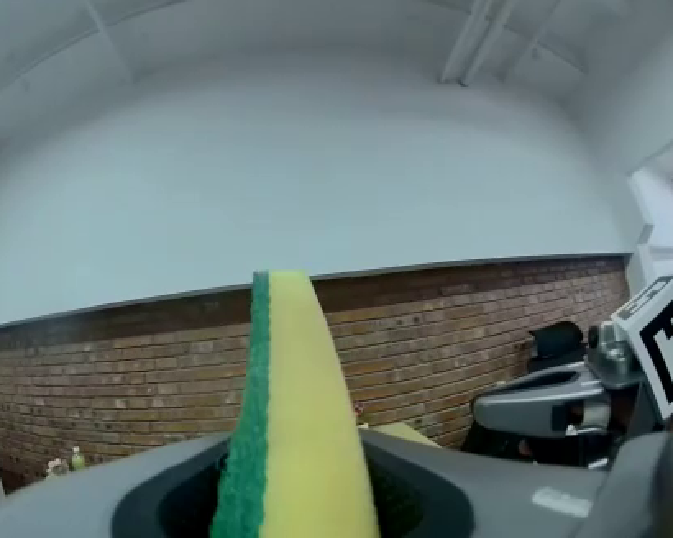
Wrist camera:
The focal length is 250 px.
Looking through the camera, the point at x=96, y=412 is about 0.72 meters away.
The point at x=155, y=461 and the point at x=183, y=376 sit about 1.12 meters from each other.
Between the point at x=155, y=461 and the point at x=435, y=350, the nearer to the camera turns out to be the point at x=155, y=461.
